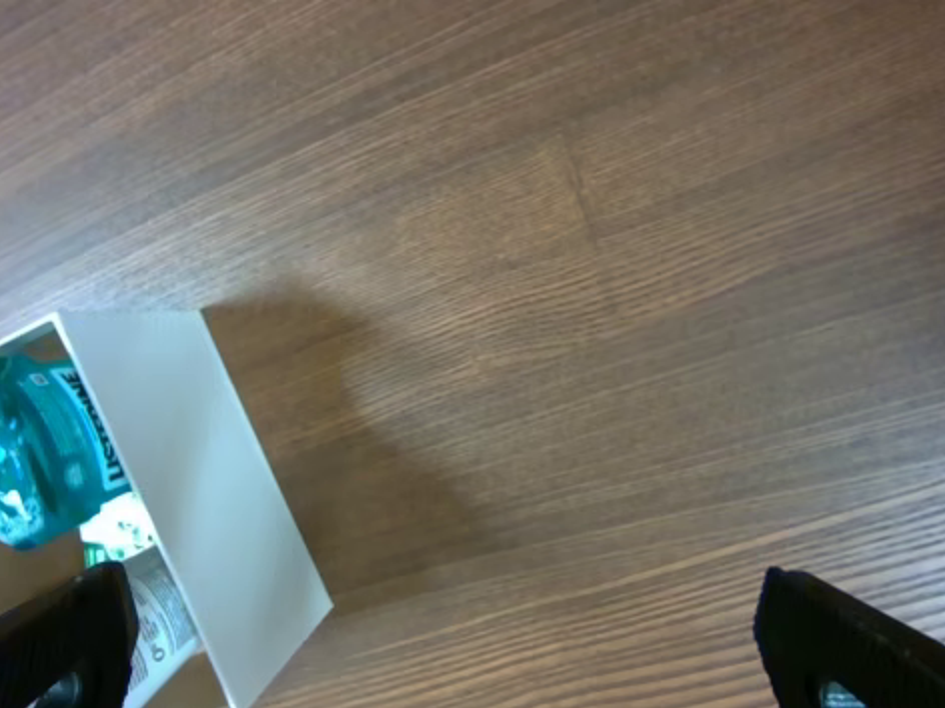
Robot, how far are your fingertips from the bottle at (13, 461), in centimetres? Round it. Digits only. 22
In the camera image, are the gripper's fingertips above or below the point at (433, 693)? above
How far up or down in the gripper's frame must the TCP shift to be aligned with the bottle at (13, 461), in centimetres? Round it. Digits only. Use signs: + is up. -6
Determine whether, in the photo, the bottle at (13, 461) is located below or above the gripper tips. above
